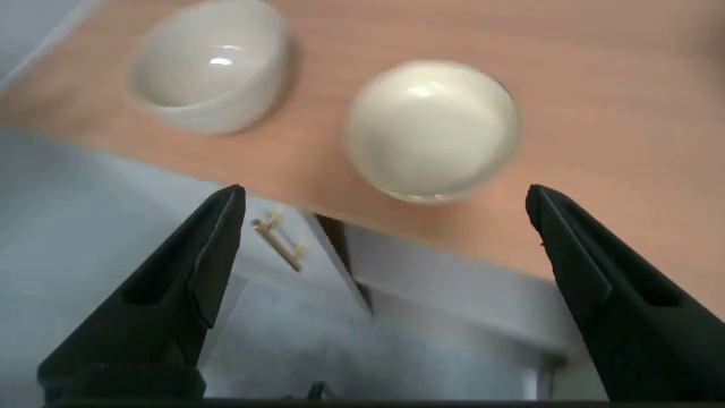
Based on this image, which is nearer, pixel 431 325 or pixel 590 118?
pixel 590 118

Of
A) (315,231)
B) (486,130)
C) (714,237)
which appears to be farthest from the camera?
(315,231)

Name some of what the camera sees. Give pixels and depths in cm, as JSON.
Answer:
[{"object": "deeper bowl", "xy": [210, 65], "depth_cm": 38.5}, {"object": "shallower bowl", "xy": [432, 128], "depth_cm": 32.3}]

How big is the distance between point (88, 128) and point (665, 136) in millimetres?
562

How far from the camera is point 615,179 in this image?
270 millimetres

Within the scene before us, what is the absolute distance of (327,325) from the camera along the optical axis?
1.032m

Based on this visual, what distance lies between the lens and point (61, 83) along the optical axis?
459 mm

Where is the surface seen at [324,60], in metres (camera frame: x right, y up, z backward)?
(-0.039, 0.153, -0.393)

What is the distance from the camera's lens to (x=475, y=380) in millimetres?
911

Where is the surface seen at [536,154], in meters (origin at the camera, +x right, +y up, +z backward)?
(0.140, 0.039, -0.293)

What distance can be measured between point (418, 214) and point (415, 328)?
696 mm

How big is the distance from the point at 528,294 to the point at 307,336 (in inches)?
25.36

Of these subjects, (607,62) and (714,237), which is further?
(607,62)

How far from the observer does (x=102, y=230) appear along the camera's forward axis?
2.213 feet

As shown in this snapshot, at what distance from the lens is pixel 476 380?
0.910m

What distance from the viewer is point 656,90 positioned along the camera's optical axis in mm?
301

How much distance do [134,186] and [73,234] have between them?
148 millimetres

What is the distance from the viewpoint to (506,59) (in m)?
0.349
